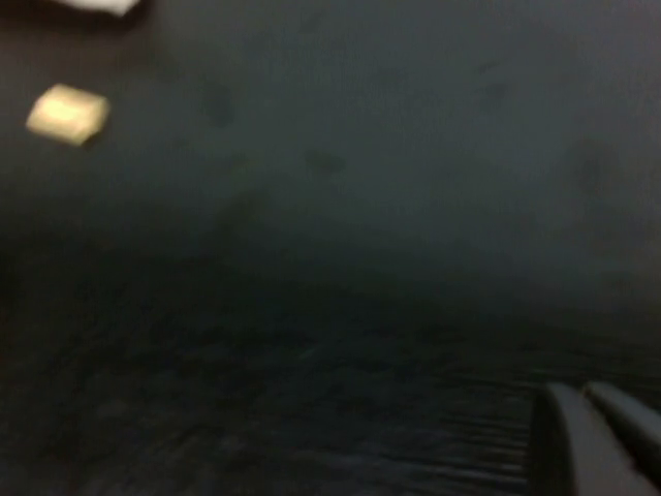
**Question:** If I drew a straight line from pixel (x=614, y=200) to pixel (x=223, y=182), how long would it be? Give it in m. Round it. Reply in plain English.
**Answer:** The 3D distance between pixel (x=614, y=200) and pixel (x=223, y=182) comes to 0.27 metres.

**Question:** Camera distance of pixel (x=306, y=229)? Give it in m. Round it. Reply in plain English.
**Answer:** Pixel (x=306, y=229) sits 0.42 metres from the camera.

**Question:** Pixel (x=382, y=81) is how far from the camera? Give it in m. Round it. Reply in plain English.
**Answer:** Pixel (x=382, y=81) is at a depth of 0.45 metres.

